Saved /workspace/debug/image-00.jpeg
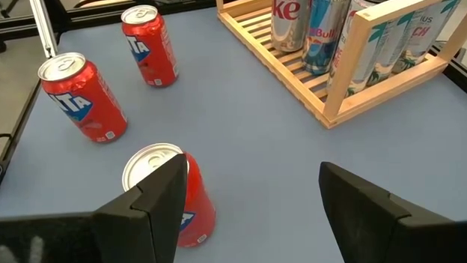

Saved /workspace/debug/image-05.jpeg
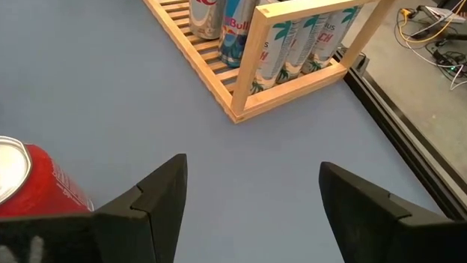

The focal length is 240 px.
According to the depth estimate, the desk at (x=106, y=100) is 0.341 m from the camera.
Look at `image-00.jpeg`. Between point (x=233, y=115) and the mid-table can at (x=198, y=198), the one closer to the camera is the mid-table can at (x=198, y=198).
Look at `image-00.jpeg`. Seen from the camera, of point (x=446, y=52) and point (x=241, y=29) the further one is point (x=241, y=29).
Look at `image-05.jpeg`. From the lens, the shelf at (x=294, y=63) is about 0.380 m away.
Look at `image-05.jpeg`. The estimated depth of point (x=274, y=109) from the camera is 0.387 m.
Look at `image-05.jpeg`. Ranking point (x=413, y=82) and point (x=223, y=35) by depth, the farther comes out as point (x=413, y=82).
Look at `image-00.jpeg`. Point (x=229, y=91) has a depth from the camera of 0.426 m.
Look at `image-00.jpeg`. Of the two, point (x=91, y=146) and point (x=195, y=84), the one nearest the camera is point (x=91, y=146).
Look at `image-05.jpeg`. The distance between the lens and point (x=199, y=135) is 0.335 m.
